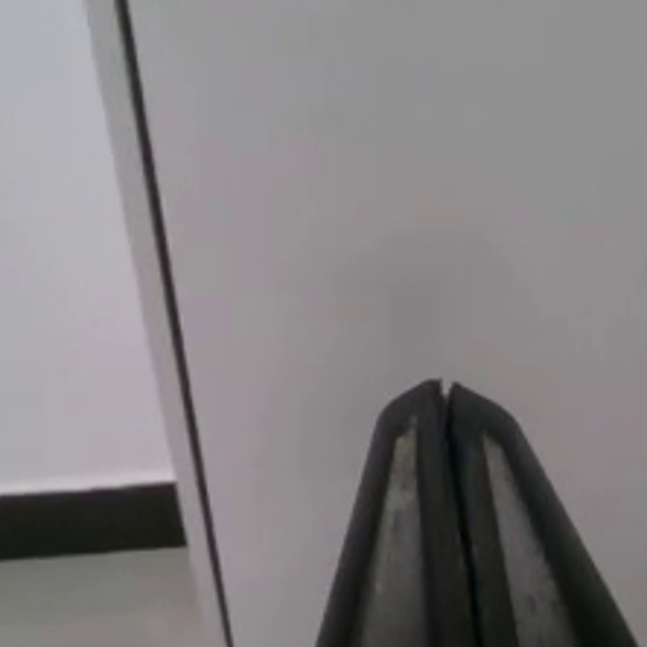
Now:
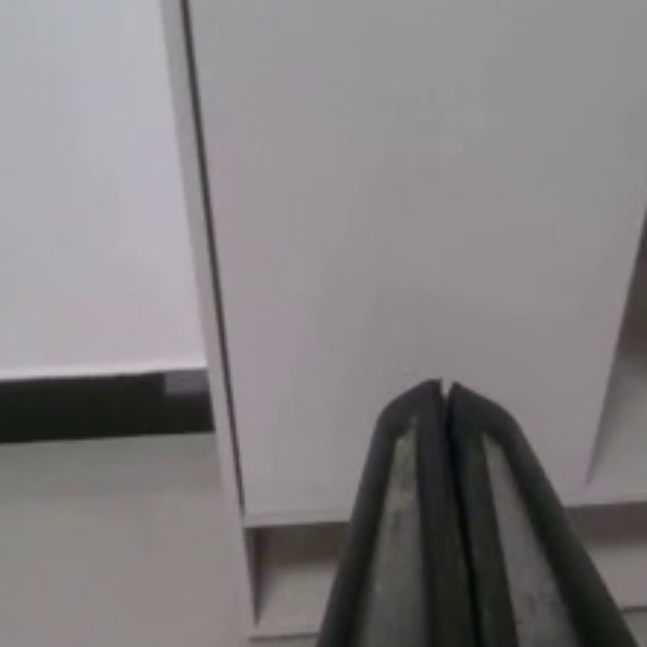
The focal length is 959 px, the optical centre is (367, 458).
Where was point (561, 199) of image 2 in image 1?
[639, 369]
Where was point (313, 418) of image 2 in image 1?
[315, 617]
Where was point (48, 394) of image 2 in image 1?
[9, 513]
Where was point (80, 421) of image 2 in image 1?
[48, 539]
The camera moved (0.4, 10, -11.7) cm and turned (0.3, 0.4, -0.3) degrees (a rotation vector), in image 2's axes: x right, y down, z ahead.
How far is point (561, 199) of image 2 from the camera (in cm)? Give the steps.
Same point in image 1: (639, 369)
Lens distortion: small
With the camera's turn undone = (639, 369) rotated by (-0.3, -0.4, 0.3) degrees = (632, 376)
Parallax in y = 376 - 199 = 177 px
Pixels from centre = 376 - 458 = -82 px
Depth = (focal length × move down - pixels from centre × move ahead) / parallax = (959 × 10 - (-82) × (-11.7)) / 177 = (9590 - 959.4) / 177 = 8630.6 / 177 = 48.8 cm
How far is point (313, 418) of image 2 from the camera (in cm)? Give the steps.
Same point in image 1: (315, 617)
Lens distortion: small
With the camera's turn undone = (315, 617) rotated by (-0.3, -0.4, 0.3) degrees = (307, 622)
Parallax in y = 622 - 418 = 204 px
Pixels from centre = 622 - 458 = 164 px
Depth = (focal length × move down - pixels from centre × move ahead) / parallax = (959 × 10 - 164 × (-11.7)) / 204 = (9590 - (-1918.8)) / 204 = 11508.8 / 204 = 56.4 cm
